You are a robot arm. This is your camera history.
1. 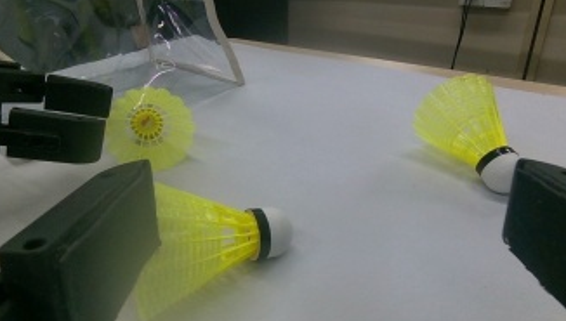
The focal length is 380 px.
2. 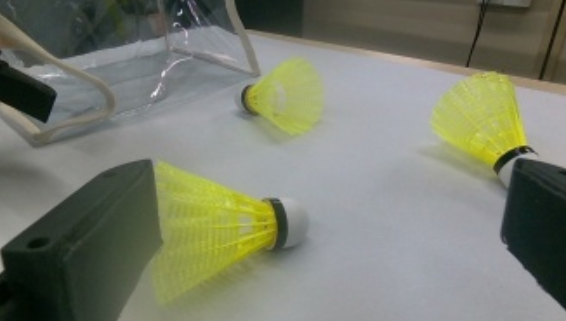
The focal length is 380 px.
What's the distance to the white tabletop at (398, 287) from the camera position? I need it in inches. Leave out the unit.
7.1

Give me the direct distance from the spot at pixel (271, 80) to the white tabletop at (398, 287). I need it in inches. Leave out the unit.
8.3

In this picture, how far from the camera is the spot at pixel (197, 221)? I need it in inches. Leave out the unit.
6.7

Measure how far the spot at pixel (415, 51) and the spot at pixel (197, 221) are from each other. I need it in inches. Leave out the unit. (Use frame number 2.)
61.6

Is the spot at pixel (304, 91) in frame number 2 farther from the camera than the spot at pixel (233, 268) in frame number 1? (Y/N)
Y

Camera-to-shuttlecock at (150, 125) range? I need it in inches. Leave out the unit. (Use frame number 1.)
11.3

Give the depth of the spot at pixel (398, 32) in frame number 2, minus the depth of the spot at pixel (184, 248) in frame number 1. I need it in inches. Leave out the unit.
54.5

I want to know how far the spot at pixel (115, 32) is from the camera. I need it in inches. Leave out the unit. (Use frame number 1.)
15.2

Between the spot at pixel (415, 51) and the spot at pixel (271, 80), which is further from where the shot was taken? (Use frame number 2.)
spot at pixel (415, 51)

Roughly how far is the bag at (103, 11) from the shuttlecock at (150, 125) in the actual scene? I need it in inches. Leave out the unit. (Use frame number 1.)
6.1

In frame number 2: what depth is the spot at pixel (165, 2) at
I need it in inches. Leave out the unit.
15.4

